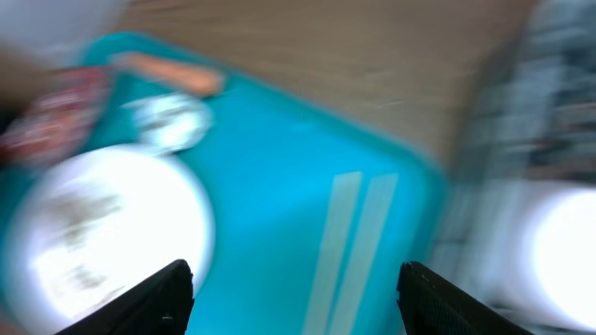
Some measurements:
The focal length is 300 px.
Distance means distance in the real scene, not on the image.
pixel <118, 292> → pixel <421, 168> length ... 326 mm.
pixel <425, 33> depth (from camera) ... 336 mm.
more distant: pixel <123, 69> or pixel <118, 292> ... Pixel <123, 69>.
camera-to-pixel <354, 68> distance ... 333 mm.
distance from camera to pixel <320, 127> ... 320 mm.
